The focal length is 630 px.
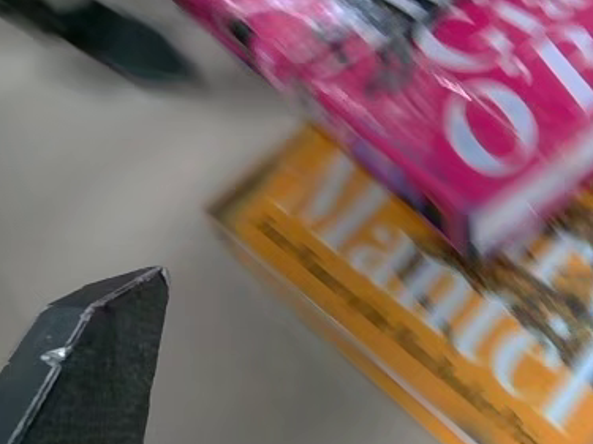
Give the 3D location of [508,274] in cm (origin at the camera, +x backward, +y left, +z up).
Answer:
(-21.6, -7.5, -1.8)

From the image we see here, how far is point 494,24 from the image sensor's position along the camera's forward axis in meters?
0.24

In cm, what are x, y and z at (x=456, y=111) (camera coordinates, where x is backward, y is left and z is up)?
(-21.8, -5.7, 3.9)

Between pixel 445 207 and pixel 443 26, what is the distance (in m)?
0.09

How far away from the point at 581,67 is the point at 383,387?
0.443 ft

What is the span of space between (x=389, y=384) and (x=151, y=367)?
5.21 inches

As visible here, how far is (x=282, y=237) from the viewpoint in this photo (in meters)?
0.23

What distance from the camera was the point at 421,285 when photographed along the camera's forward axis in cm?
21.7

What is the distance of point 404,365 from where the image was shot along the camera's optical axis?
20.2 cm

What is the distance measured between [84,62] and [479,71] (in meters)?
0.19

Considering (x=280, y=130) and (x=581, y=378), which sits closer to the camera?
(x=581, y=378)

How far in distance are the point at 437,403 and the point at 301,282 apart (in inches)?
2.46

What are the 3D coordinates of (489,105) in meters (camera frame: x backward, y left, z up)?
(-0.217, -0.068, 0.041)

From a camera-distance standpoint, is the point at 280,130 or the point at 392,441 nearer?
the point at 392,441

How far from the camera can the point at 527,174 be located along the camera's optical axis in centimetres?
19.8

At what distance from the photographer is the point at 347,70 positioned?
9.29 inches

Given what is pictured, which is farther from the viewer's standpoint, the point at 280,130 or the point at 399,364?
the point at 280,130

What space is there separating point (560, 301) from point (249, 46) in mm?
152

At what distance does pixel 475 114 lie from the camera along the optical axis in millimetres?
216

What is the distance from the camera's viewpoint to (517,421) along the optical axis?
0.615 ft

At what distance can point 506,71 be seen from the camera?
0.737ft
